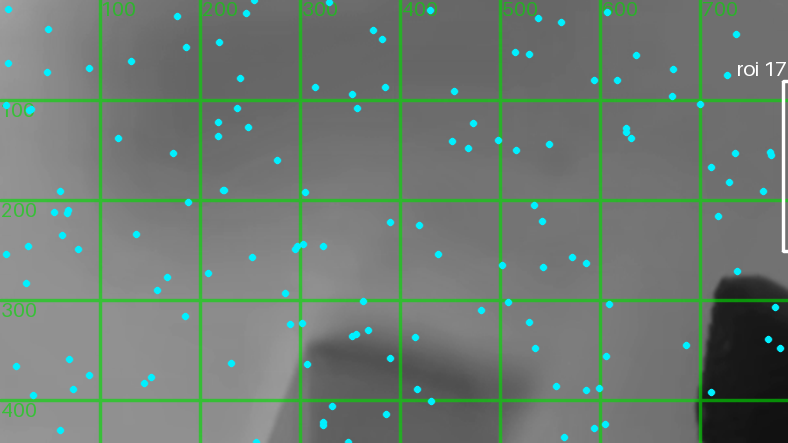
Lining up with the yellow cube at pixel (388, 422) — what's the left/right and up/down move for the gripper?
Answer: right by 1.8 centimetres, then down by 6.4 centimetres
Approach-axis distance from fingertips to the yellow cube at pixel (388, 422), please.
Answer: ~5.7 centimetres
